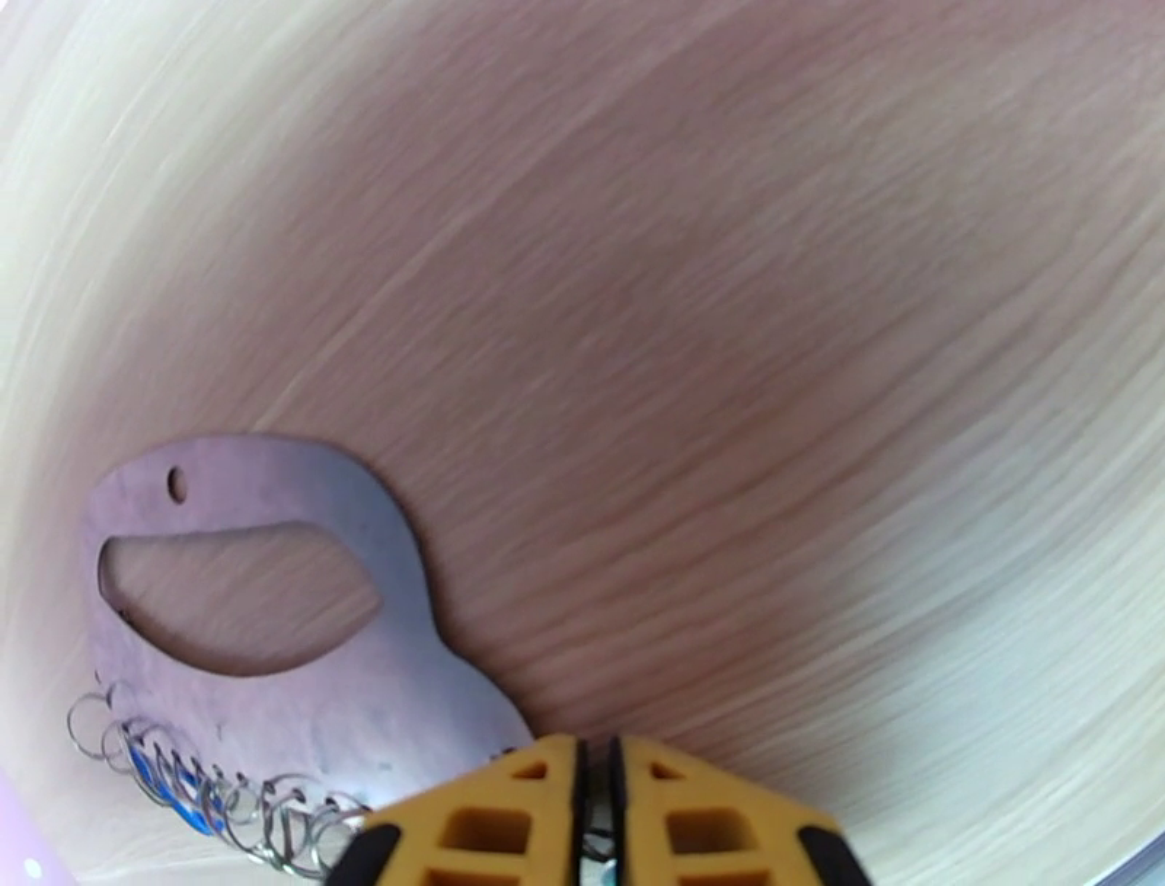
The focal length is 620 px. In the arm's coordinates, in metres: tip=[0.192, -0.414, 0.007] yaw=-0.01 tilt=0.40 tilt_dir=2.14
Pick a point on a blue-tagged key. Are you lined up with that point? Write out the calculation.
Blue-tagged key: at (191, 813)
Where the gripper would land: (612, 754)
Gap right in the image ~ -0.121 m
Gap up in the image ~ -0.059 m
Image right, in the arm's axes = (cos(yaw), sin(yaw)) = (cos(-0.01), sin(-0.01)) = (1.000, -0.010)
Image up, in the arm's axes = (-sin(yaw), cos(yaw)) = (0.010, 1.000)
Move = gap right * image right + gap up * image up = -0.121 * (1.000, -0.010) + (-0.059) * (0.010, 1.000) = (-0.122, -0.058) m
Goal = tip + move = (0.192, -0.414) + (-0.122, -0.058) = (0.070, -0.472) m
Distance to move = sqrt((-0.122)**2 + (-0.058)**2) = 0.135 m
Lined up (within 0.02 m)? 0.135 >= 0.02, so no
